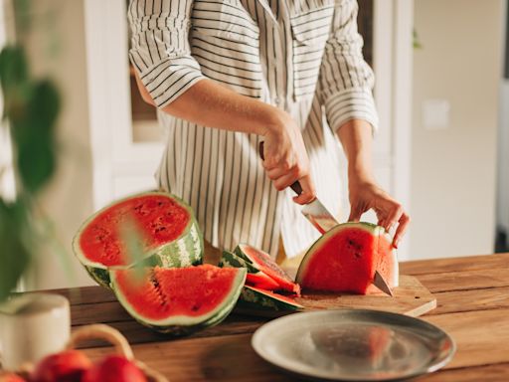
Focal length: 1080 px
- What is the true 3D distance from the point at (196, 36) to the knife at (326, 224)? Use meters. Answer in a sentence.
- The real-world distance between the point at (196, 36) and the knife at (326, 224) is approximately 0.44 m.
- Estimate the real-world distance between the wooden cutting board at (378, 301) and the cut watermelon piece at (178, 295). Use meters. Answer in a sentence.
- The vector from the wooden cutting board at (378, 301) to the cut watermelon piece at (178, 295) has a length of 0.34 m.
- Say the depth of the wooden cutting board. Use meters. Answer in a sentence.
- The wooden cutting board sits 1.73 m from the camera.
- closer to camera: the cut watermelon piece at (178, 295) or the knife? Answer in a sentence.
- In the comparison between the cut watermelon piece at (178, 295) and the knife, the closer to the camera is the cut watermelon piece.
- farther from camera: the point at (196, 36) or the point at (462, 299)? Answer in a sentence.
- Comparing the point at (196, 36) with the point at (462, 299), the object at greater depth is the point at (196, 36).
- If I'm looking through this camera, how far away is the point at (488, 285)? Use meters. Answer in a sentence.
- The point at (488, 285) has a depth from the camera of 1.85 m.
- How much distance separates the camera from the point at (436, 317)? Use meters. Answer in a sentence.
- The depth of the point at (436, 317) is 1.68 m.
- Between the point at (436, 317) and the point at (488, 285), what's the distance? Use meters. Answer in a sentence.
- The straight-line distance between the point at (436, 317) and the point at (488, 285) is 0.21 m.
